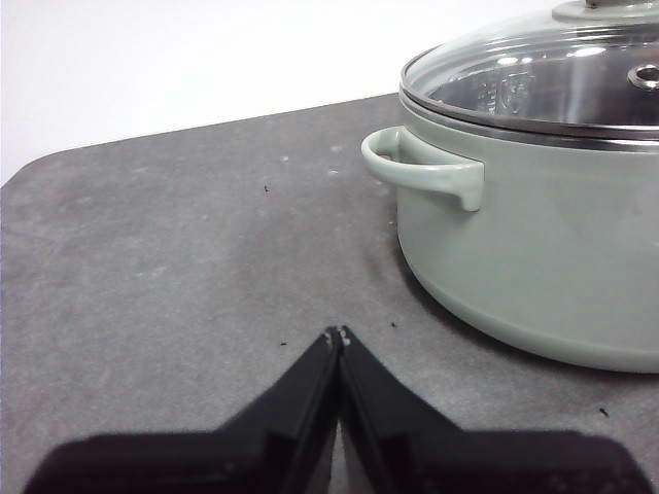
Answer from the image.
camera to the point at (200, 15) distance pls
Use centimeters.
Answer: 67.3 cm
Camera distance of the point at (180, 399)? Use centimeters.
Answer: 27.4 cm
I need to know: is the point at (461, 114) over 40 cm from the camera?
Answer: no
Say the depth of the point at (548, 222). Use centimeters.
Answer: 20.8 cm
